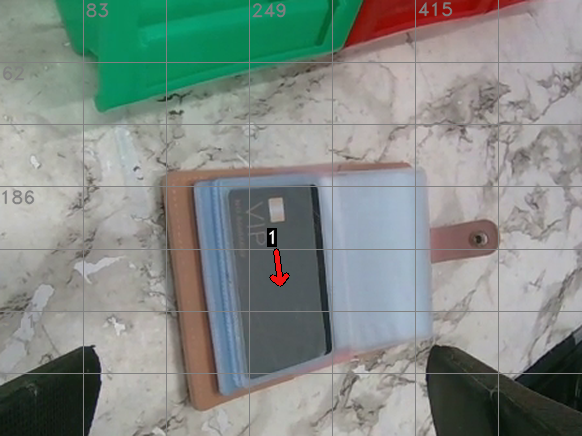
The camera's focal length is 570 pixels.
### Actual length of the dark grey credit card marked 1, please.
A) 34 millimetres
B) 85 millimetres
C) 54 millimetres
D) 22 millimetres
B

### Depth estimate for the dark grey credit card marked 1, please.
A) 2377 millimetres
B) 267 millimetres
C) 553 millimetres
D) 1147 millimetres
B

